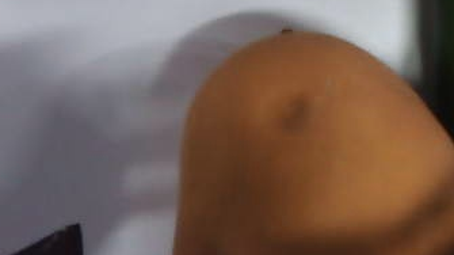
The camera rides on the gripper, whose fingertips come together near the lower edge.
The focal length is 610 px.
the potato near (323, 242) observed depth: 11 cm
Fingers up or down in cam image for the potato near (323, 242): Up
